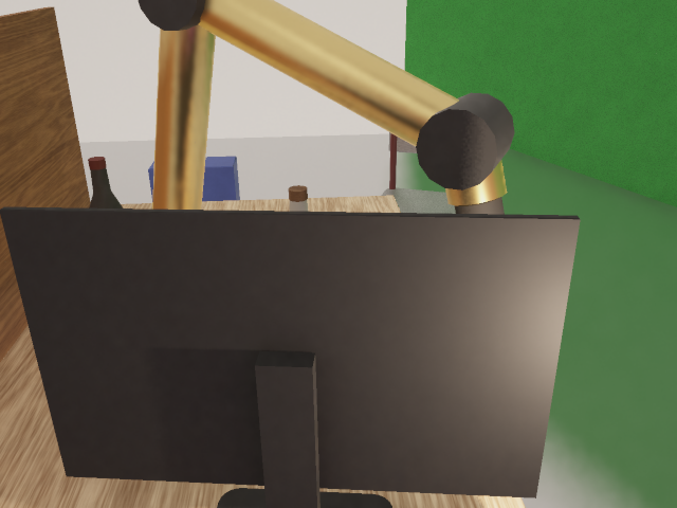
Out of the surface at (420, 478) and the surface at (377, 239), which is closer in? the surface at (377, 239)
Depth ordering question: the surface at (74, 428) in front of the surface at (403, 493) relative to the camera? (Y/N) Y
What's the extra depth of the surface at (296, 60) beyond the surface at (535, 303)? 17.0 centimeters
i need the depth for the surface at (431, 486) 68.4 centimeters
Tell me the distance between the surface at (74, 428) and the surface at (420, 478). 37.6 centimeters
